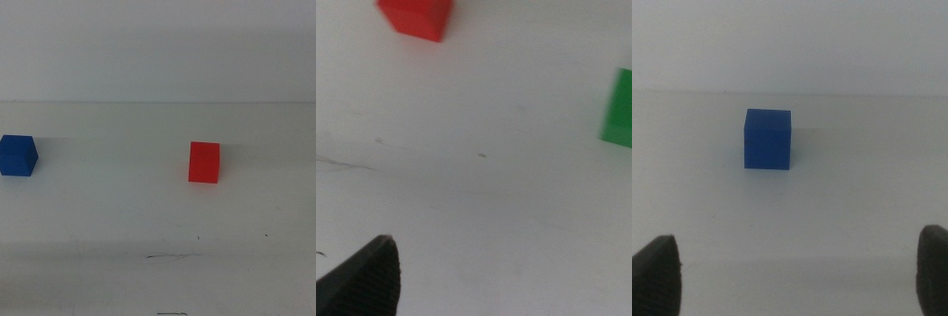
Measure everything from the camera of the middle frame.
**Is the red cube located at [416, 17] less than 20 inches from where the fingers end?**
Yes

